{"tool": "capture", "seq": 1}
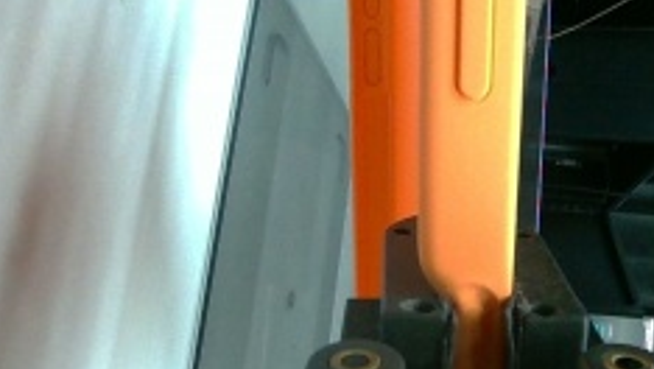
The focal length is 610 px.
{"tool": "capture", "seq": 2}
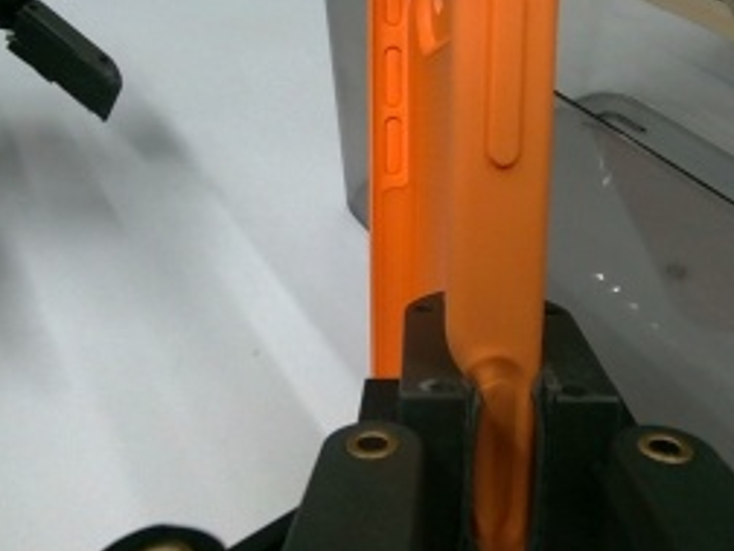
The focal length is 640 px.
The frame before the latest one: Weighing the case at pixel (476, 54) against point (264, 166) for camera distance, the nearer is the case at pixel (476, 54).
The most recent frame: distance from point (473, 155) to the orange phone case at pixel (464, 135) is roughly 0.1 inches
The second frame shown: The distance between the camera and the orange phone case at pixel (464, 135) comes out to 2.7 inches.
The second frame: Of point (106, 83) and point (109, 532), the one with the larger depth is point (106, 83).
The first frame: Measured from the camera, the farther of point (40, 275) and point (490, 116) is point (40, 275).
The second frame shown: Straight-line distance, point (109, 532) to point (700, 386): 7.0 inches.
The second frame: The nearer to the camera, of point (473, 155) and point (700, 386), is point (473, 155).
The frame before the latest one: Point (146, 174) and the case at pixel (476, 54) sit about 4.3 inches from each other.
